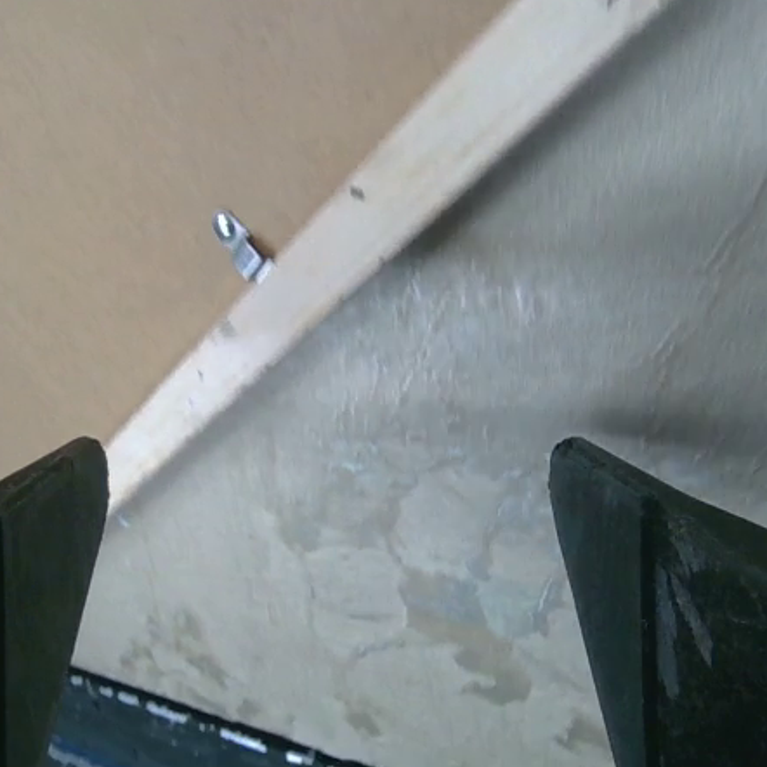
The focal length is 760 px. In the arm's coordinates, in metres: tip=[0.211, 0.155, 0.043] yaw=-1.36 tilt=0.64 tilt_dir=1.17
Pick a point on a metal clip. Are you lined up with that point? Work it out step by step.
Metal clip: pixel (254, 266)
Where the gripper would land if it went straight down: (406, 376)
Error right in the image ≈ -0.040 m
Error up in the image ≈ 0.020 m
Image right, in the arm's axes = (cos(yaw), sin(yaw)) = (cos(-1.36), sin(-1.36)) = (0.209, -0.978)
Image up, in the arm's axes = (-sin(yaw), cos(yaw)) = (0.978, 0.209)
Move = error right * image right + error up * image up = -0.040 * (0.209, -0.978) + 0.020 * (0.978, 0.209) = (0.011, 0.043) m
New position = tip + move = (0.211, 0.155) + (0.011, 0.043) = (0.222, 0.198) m
Distance to move = sqrt(0.011^2 + 0.043^2) = 0.044 m
Lined up (within 0.02 m)? 0.044 >= 0.02, so no
